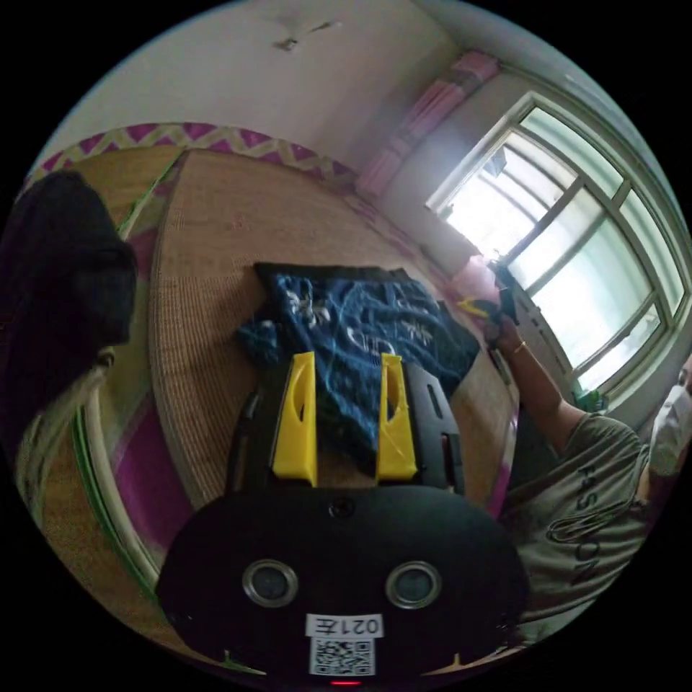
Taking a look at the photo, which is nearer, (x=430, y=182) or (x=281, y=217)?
(x=281, y=217)

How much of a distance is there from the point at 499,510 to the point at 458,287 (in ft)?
3.789

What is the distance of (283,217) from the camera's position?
59.1 centimetres

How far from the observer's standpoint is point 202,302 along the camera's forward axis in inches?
10.46

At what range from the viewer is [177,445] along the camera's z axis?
15.6cm

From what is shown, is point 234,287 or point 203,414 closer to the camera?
point 203,414

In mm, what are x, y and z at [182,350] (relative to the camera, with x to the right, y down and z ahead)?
(-220, -3, 213)

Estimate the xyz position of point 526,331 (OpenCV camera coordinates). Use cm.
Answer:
(139.1, -17.2, 125.8)

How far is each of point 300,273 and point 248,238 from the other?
0.545ft

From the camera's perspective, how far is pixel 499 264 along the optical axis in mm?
1297

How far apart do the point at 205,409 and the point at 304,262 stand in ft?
1.380

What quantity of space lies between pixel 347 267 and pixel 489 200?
171.7cm

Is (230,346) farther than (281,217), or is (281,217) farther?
(281,217)

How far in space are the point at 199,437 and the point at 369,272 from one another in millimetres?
612

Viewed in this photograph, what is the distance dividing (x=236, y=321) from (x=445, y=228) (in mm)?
1832

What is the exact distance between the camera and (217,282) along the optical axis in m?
0.302

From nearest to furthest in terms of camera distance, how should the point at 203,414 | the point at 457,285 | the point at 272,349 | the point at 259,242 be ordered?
1. the point at 203,414
2. the point at 272,349
3. the point at 259,242
4. the point at 457,285

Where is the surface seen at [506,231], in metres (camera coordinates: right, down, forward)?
(1.290, -1.013, 1.217)

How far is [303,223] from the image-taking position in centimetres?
64.1

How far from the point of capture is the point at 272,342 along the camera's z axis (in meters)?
0.284

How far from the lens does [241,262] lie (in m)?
0.364

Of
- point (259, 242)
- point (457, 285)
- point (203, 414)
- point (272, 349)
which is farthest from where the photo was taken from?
point (457, 285)

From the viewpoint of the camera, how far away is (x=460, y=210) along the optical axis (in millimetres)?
1385
